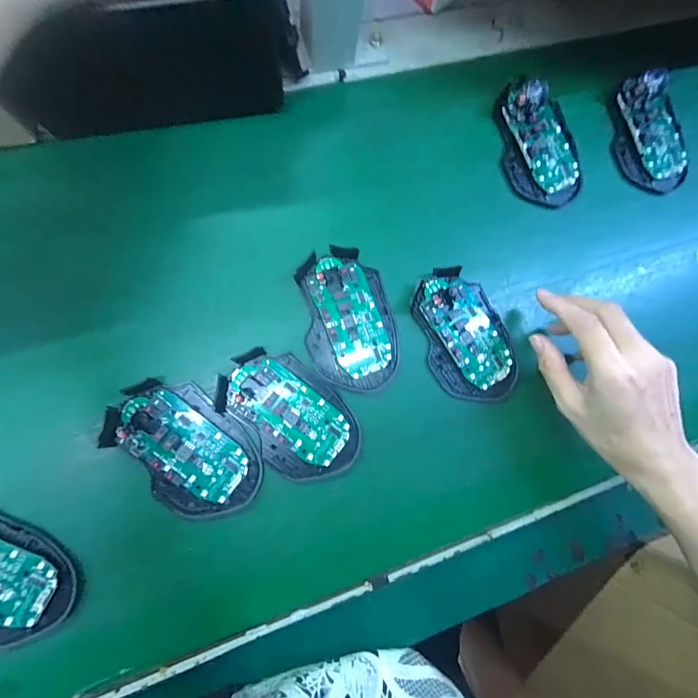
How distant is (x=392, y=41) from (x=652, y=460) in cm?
38.6

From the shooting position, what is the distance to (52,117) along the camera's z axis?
261mm

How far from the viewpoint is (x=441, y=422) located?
0.300m

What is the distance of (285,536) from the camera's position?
28.6 centimetres

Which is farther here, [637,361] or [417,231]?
[417,231]

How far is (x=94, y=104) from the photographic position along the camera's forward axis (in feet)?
0.907

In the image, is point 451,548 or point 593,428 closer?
point 593,428

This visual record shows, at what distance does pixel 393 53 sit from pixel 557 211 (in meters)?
0.203

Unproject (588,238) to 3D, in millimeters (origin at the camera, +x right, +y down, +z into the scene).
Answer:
(250, -115, 364)

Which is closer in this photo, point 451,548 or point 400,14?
point 451,548

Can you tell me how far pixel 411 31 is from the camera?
12.22 inches

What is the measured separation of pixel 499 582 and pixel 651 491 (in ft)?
0.454

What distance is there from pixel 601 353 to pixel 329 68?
306mm

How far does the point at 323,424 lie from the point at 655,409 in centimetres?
22.4

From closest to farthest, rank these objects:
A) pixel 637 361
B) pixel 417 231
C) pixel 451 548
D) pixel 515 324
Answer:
pixel 637 361, pixel 451 548, pixel 515 324, pixel 417 231

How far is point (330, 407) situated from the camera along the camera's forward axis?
0.892 feet

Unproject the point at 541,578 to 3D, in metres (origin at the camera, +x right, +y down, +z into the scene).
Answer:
(0.157, 0.187, 0.285)

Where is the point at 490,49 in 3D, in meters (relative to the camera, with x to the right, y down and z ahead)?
(0.131, -0.278, 0.324)

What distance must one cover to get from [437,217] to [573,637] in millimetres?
518

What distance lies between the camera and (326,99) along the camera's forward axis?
0.315 meters

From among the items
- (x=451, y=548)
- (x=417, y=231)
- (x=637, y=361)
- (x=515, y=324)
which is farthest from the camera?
(x=417, y=231)

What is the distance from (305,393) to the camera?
0.882ft

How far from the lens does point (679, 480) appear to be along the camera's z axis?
22.9 centimetres
